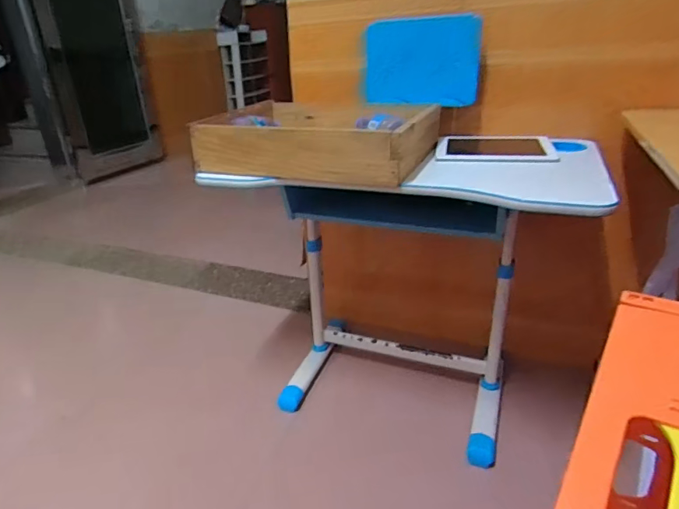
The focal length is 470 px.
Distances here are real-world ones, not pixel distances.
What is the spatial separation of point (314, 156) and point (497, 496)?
862mm

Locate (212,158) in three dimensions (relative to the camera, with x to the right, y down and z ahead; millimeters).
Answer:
(-274, -205, 981)

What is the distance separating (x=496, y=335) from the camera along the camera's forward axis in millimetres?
1236

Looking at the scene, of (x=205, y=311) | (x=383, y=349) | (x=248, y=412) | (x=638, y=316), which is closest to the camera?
(x=638, y=316)

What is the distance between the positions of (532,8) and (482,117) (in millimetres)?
256

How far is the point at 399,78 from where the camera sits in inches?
46.85

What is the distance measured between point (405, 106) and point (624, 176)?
1.809ft

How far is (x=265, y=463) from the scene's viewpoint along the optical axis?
1158 millimetres

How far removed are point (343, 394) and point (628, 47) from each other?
1.084 metres

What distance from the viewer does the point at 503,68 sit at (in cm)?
116.2

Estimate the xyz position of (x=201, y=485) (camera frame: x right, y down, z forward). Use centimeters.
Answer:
(-33.4, 55.6, 110.2)

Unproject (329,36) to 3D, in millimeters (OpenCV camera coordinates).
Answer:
(-29, -590, 1271)

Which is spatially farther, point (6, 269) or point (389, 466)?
point (6, 269)

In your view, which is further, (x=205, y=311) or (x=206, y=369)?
(x=205, y=311)

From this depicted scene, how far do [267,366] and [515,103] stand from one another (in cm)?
97.2

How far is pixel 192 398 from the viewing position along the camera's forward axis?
1238mm

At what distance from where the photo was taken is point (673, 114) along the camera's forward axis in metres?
1.203

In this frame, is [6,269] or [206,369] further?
[6,269]

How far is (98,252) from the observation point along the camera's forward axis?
91.17 inches

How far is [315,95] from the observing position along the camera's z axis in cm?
133.9

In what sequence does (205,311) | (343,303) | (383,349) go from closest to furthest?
(383,349) → (205,311) → (343,303)

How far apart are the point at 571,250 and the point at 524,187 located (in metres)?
0.607

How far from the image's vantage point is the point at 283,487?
3.733 feet
